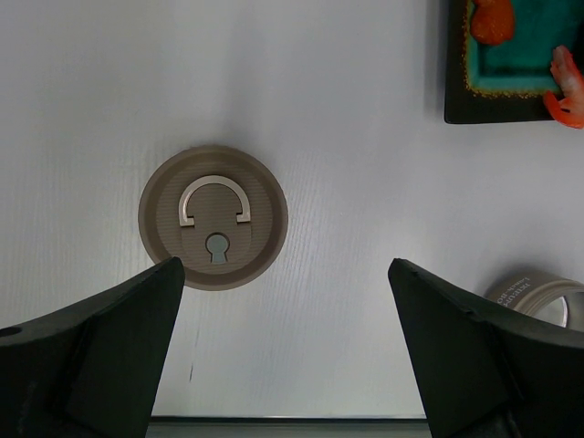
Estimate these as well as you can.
straight-line distance the tin at (538,294) to the lid at (213,217) ... 29.2 centimeters.
shallower of the spot at (171,314) and the tin at (538,294) ... The spot at (171,314).
depth to the lid at (213,217) ... 27.7 centimeters.
true distance the spot at (288,30) to the spot at (53,226) ... 23.9 centimeters.
